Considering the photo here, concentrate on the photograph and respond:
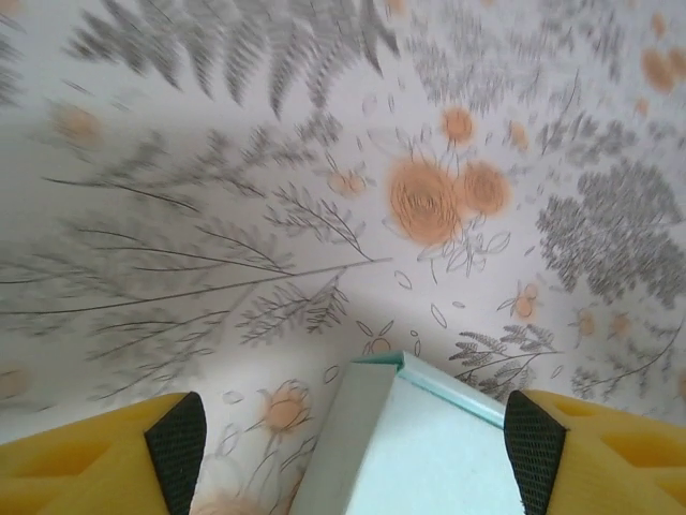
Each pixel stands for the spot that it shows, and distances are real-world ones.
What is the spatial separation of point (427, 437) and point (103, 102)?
171 mm

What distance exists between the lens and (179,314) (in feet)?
0.505

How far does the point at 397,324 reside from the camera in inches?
7.47

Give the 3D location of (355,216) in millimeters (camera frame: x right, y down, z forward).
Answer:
(4, -19, 194)

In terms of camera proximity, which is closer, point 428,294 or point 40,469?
point 40,469

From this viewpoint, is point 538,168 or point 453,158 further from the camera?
point 538,168

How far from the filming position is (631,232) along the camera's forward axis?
0.277m

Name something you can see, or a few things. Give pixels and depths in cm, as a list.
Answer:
- box (423, 451): 13.4 cm

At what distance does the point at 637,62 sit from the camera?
333 mm

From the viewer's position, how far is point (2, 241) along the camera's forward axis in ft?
0.451

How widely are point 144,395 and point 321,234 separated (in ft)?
0.303

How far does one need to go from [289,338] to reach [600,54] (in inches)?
12.65

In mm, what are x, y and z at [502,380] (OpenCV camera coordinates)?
(77, 60, 206)

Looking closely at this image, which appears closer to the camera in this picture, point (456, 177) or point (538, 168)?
point (456, 177)

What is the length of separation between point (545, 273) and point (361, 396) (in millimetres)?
143

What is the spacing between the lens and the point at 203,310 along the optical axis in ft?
0.518

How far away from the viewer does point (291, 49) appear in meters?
0.202

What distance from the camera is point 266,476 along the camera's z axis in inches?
6.02
